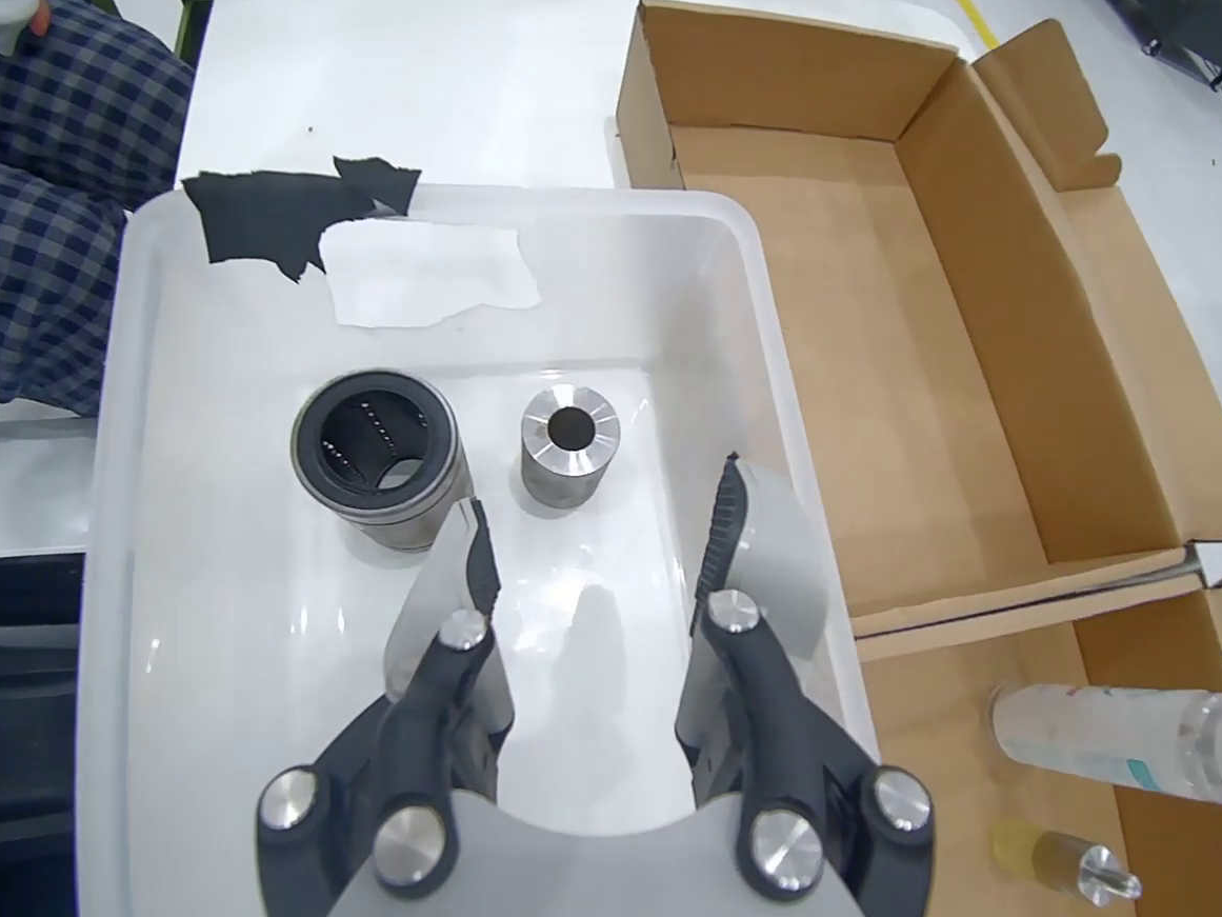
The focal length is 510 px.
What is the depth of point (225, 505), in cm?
19.8
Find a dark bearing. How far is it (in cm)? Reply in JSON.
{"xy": [377, 455], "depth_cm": 20.9}
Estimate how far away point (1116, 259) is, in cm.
38.4
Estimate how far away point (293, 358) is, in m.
0.221
